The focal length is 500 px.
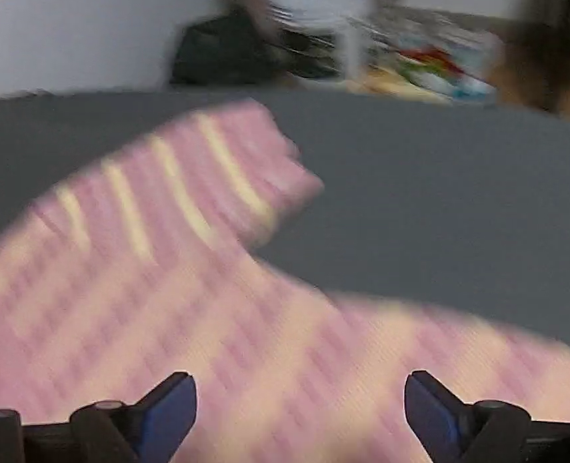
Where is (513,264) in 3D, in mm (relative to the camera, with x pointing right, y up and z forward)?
(145, -20, 291)

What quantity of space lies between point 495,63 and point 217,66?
0.77 metres

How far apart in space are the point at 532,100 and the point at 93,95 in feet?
3.45

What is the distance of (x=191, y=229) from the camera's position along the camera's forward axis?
1.180 ft

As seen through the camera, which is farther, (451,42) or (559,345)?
(451,42)

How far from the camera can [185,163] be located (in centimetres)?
41.0

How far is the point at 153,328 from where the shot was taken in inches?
12.22

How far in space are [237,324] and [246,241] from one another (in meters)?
0.07

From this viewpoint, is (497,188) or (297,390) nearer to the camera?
(297,390)

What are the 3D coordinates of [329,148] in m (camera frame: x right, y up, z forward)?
(0.035, 0.066, 0.391)

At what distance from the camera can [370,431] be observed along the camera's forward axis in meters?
0.24

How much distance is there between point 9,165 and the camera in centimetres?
48.6

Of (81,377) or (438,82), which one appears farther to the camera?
(438,82)

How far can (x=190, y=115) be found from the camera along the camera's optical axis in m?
0.46

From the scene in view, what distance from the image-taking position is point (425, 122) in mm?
393

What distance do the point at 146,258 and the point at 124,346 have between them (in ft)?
0.23

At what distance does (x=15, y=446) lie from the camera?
69mm
